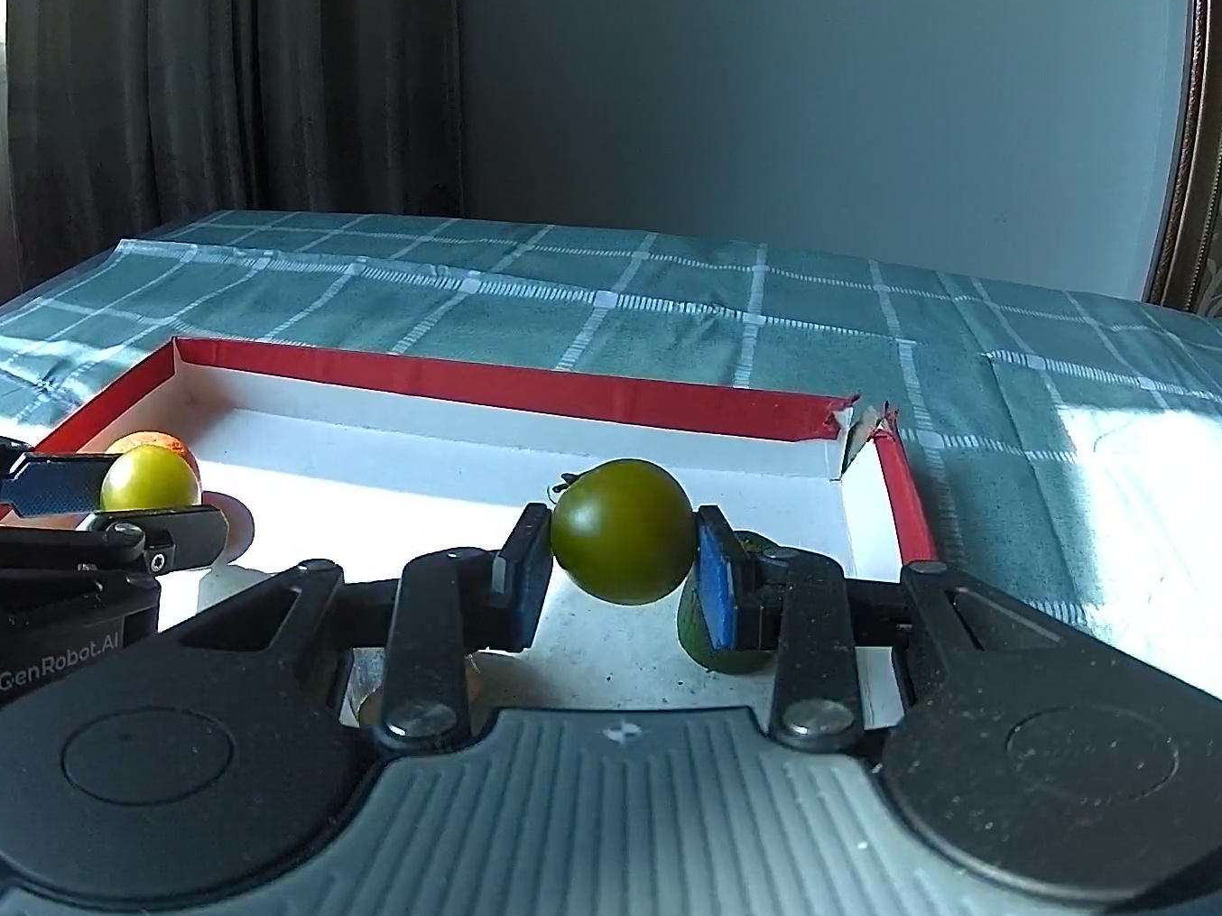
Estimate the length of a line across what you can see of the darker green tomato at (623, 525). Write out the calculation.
Physical size ~ 3.0 cm
Endpoints: (623, 458), (623, 605)
Size in the image = 605 - 458 = 147 px
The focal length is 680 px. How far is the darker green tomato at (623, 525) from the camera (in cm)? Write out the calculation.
Distance from the camera = focal length * physical size / size in the image = 680 * 3.0 / 147 = 13.9 cm
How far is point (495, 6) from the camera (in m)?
1.124
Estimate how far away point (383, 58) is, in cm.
105.1
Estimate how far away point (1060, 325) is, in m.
0.422
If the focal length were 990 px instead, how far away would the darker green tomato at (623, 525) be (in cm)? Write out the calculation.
Distance from the camera = focal length * physical size / size in the image = 990 * 3.0 / 147 = 20.2 cm
